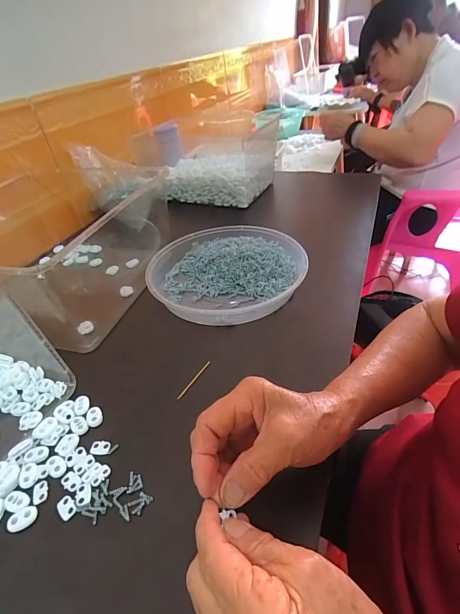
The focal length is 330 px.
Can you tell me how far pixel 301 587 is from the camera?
0.157 m

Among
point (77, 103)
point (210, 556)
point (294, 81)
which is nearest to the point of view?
point (210, 556)

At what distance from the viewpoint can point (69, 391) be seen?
36.6 centimetres

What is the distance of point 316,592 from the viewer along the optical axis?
0.156m

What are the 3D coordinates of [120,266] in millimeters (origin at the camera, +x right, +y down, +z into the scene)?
(-193, -71, 577)

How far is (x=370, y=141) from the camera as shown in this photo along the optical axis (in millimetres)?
977

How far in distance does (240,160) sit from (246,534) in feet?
2.526

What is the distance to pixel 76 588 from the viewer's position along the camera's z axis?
237 mm

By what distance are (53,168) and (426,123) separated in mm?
977

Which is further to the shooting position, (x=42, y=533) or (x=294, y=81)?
(x=294, y=81)

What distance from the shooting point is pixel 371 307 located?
76.3cm

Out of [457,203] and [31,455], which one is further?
[457,203]

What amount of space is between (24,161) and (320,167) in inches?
38.16

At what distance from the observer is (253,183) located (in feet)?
2.374

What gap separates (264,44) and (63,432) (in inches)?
81.17

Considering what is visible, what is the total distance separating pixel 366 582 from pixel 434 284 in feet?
5.409

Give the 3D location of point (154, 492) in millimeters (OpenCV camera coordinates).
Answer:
(-65, 159, 280)

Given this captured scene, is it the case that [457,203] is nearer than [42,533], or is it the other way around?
[42,533]

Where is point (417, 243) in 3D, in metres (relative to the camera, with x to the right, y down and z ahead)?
(0.648, -0.219, 1.129)

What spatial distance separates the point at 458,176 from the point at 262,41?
1.268 m

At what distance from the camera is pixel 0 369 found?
372 mm

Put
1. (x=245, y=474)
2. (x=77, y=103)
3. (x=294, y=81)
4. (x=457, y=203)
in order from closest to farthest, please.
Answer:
(x=245, y=474)
(x=77, y=103)
(x=457, y=203)
(x=294, y=81)

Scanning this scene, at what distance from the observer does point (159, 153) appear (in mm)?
910
